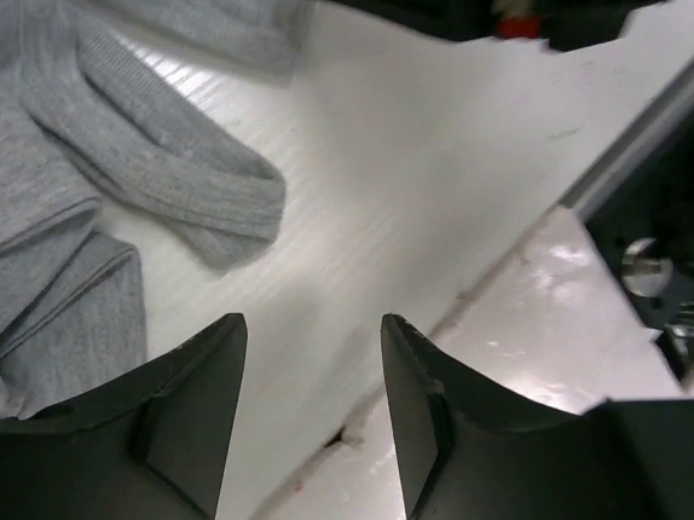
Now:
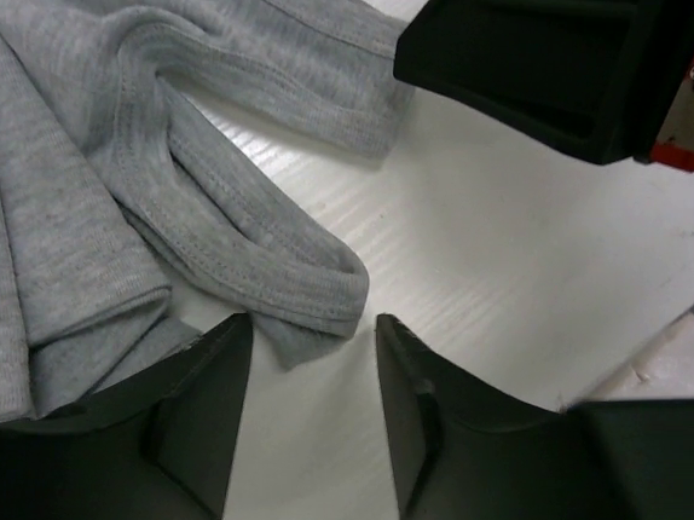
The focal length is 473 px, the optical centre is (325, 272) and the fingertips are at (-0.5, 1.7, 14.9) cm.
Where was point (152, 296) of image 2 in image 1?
[84, 207]
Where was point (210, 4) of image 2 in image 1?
out of view
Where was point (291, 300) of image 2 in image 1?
[216, 208]
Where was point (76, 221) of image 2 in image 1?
out of view
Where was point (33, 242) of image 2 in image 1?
out of view
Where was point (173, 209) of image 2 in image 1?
[92, 126]
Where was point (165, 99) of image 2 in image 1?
[70, 17]
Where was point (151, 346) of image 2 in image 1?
[87, 260]
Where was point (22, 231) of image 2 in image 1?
out of view
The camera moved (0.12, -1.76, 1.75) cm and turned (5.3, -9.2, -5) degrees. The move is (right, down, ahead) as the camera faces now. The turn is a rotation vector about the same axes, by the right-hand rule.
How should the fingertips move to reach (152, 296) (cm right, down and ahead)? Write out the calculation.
In image 1: (84, 207)
Lens distortion: small
With the camera's turn undone = (84, 207) rotated by (-5.3, 9.2, 5) degrees = (179, 238)
Shift in y = 238 - 296 = -58 px
Pixels from centre = 238 - 272 = -34 px
Depth = (focal length × move down - pixels from centre × move ahead) / shift = (473 × (-1.76) - (-34) × 1.75) / (-58) = (-832.48 - (-59.5)) / (-58) = -772.98 / (-58) = 13.3 cm
Right of the camera = (x - centre x) × depth / focal length = (152 - 325) × 13.3 / 473 = -4.9 cm
Down from the camera = (y - centre y) × depth / focal length = (296 - 272) × 13.3 / 473 = 0.7 cm
From the fingertips = (right, down, depth) - fingertips = (-4.9, 0.7, 13.3) - (-0.5, 1.7, 14.9) = (-4.4, -1.0, -1.6) cm
Is that point where the fingertips would close? no
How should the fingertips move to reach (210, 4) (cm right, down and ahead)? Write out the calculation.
In image 1: out of view, so can't triangulate
Depth ≈ 15.0 cm
Right of the camera = (x - centre x) × depth / focal length = (210 - 325) × 15.0 / 473 = -3.6 cm
Down from the camera = (y - centre y) × depth / focal length = (4 - 272) × 15.0 / 473 = -8.5 cm
From the fingertips = (right, down, depth) - fingertips = (-3.6, -8.5, 15.0) - (-0.5, 1.7, 14.9) = (-3.1, -10.2, 0.1) cm
Is that point where the fingertips would close? no
